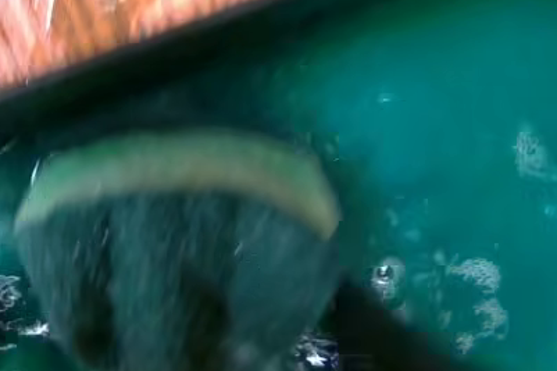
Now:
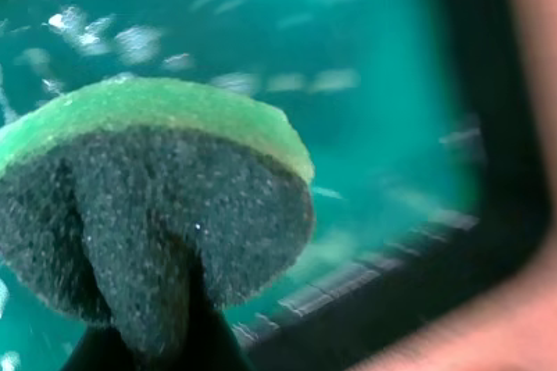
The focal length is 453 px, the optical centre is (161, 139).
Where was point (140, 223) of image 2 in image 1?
moved
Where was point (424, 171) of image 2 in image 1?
out of view
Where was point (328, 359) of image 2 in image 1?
out of view
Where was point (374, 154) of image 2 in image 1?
out of view
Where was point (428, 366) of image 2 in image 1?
out of view
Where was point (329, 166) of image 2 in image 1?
out of view
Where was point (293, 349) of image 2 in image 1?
out of view
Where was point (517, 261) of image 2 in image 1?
out of view
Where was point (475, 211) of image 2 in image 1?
out of view
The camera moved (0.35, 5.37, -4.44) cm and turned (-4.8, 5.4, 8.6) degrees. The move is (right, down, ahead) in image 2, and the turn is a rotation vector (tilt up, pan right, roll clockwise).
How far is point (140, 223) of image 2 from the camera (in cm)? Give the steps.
Same point in image 1: it moved, so can't triangulate
Depth ≈ 8.1 cm
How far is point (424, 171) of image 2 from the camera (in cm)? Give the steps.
Same point in image 1: out of view, so can't triangulate
Depth ≈ 17.3 cm
